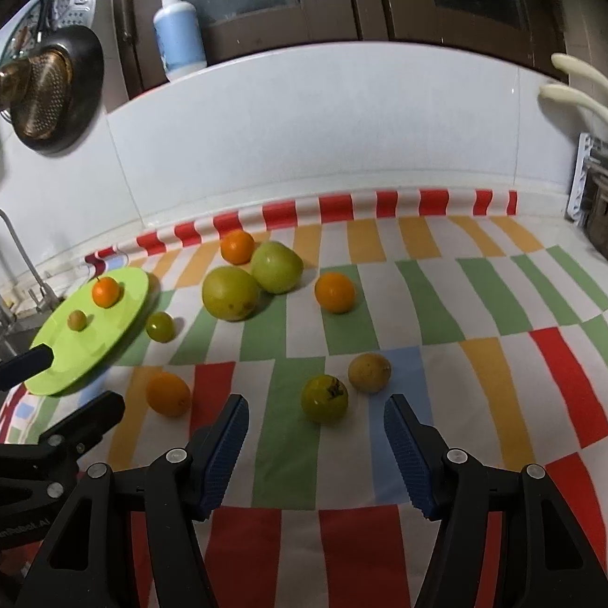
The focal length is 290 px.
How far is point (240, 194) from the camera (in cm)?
36.4
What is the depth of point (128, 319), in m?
0.256
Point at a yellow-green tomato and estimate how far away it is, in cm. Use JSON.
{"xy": [323, 395], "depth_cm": 16.1}
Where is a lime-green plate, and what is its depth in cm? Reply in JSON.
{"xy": [79, 351], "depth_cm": 25.1}
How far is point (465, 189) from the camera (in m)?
0.331
